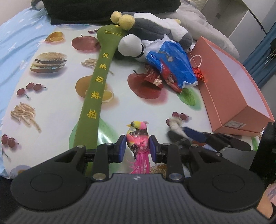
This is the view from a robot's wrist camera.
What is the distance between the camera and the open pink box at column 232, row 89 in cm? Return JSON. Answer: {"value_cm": 24.8}
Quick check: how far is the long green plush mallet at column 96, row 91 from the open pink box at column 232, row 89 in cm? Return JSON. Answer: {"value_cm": 30.2}
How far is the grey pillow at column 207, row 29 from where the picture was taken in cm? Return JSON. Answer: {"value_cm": 60.2}
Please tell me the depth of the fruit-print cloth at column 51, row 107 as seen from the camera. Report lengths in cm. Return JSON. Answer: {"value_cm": 19.5}
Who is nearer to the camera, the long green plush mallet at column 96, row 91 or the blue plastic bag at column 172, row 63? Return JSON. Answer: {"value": "long green plush mallet"}
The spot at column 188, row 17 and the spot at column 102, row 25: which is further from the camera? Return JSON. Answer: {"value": "spot at column 188, row 17"}
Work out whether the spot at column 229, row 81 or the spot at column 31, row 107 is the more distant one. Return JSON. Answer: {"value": "spot at column 229, row 81"}
